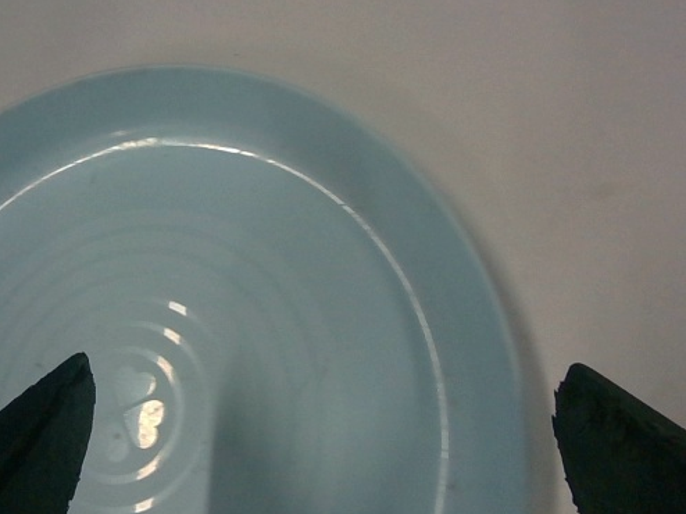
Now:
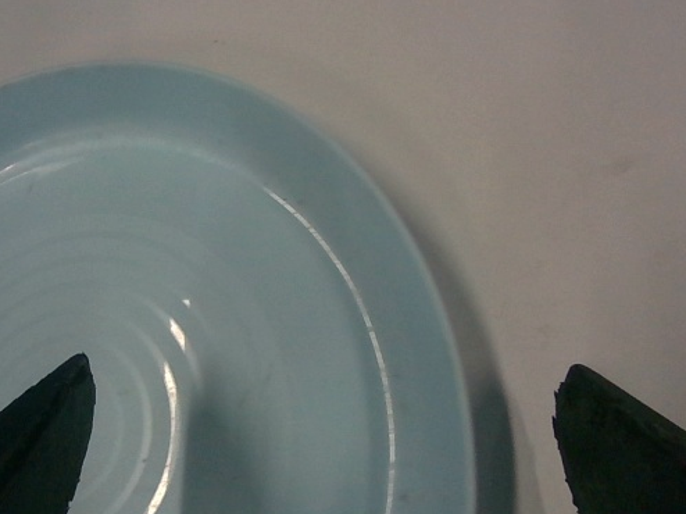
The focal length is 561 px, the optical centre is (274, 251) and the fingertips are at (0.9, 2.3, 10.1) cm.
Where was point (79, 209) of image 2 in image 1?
[130, 206]
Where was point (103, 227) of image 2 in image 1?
[153, 223]
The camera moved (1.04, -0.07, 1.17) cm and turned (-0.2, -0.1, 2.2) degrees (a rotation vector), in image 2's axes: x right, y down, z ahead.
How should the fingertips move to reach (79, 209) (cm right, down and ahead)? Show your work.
In image 1: (130, 206)
Lens distortion: small
Without the rotation = (130, 206) rotated by (0.2, 0.1, -2.2) degrees = (129, 210)
Disparity in x = 129 - 79 = 50 px
Pixels from centre = 129 - 274 = -145 px
Depth = (focal length * move right - pixels from centre * move ahead) / disparity = (561 * 1.04 - (-145) * 1.17) / 50 = (583.44 - (-169.65)) / 50 = 753.09 / 50 = 15.1 cm
Right of the camera = (x - centre x) * depth / focal length = (79 - 274) * 15.1 / 561 = -5.2 cm
Down from the camera = (y - centre y) * depth / focal length = (209 - 251) * 15.1 / 561 = -1.1 cm
Offset = (right, down, depth) - fingertips = (-5.2, -1.1, 15.1) - (0.9, 2.3, 10.1) = (-6.1, -3.4, 5.0) cm
Would the fingertips close on that exact spot? no
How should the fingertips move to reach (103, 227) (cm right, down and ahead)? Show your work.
In image 1: (153, 223)
Lens distortion: small
Without the rotation = (153, 223) rotated by (0.2, 0.1, -2.2) degrees = (153, 226)
Disparity in x = 153 - 103 = 50 px
Pixels from centre = 153 - 274 = -121 px
Depth = (focal length * move right - pixels from centre * move ahead) / disparity = (561 * 1.04 - (-121) * 1.17) / 50 = (583.44 - (-141.57)) / 50 = 725.01 / 50 = 14.5 cm
Right of the camera = (x - centre x) * depth / focal length = (103 - 274) * 14.5 / 561 = -4.4 cm
Down from the camera = (y - centre y) * depth / focal length = (227 - 251) * 14.5 / 561 = -0.6 cm
Offset = (right, down, depth) - fingertips = (-4.4, -0.6, 14.5) - (0.9, 2.3, 10.1) = (-5.3, -2.9, 4.4) cm
Would the fingertips close on that exact spot? no
